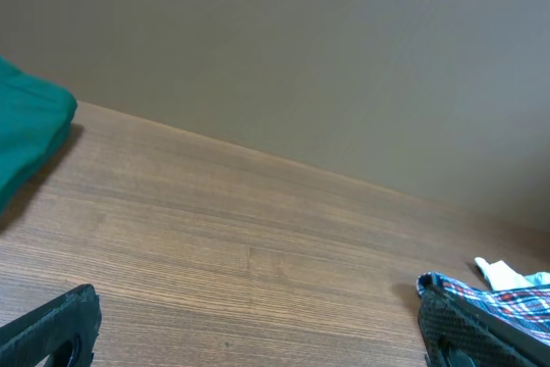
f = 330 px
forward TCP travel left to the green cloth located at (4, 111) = 29 cm
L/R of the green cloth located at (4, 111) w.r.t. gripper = Left
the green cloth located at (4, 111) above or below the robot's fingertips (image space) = Above
